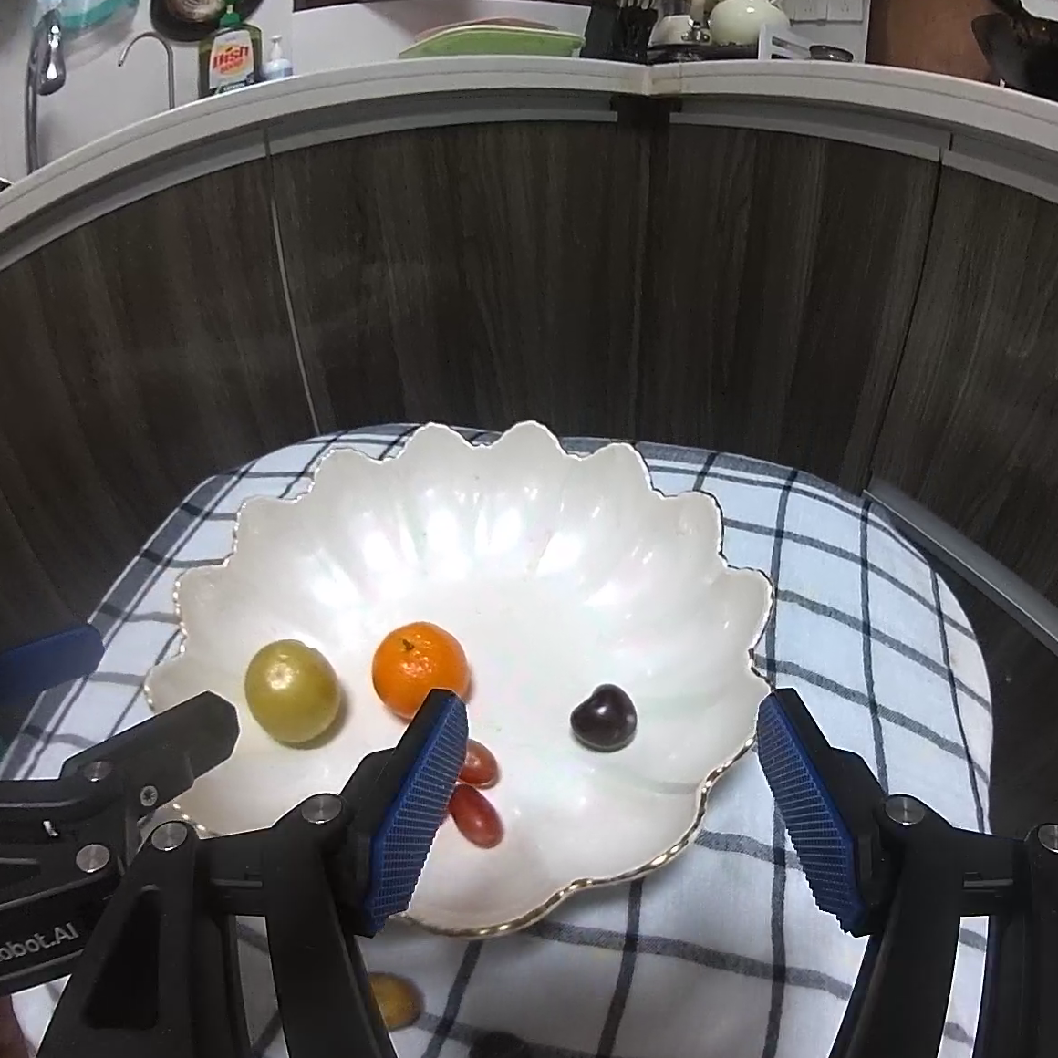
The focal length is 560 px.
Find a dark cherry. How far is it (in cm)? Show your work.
Position in the image: (604, 718)
Edge pixels: (584, 700), (629, 745)
Apparent span = √((629 − 584)² + (745 − 700)²) = 64 px
Real span ≈ 2.8 cm
Distance = focal length × real span ÷ apparent span = 560 × 2.8 ÷ 64 = 24.5 cm
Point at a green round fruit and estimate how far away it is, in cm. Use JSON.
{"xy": [292, 691], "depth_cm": 21.2}
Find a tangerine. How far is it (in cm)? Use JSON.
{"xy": [420, 666], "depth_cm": 23.5}
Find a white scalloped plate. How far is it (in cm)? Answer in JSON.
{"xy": [512, 538], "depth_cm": 33.2}
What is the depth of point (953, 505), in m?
0.44
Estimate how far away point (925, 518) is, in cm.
47.2
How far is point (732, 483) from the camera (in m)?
0.40
